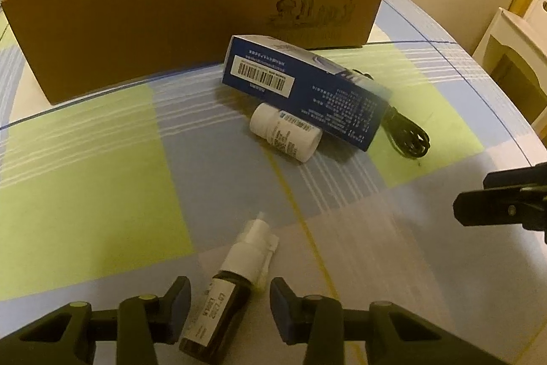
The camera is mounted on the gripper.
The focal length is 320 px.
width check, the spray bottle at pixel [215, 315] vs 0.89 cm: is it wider Yep.
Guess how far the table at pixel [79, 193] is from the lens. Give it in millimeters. Approximately 212 mm.
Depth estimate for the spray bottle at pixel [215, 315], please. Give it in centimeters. Approximately 15.1 cm.
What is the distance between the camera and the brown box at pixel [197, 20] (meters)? Approximately 0.229 m.
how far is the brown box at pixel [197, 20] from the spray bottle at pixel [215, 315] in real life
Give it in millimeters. Approximately 226 mm.
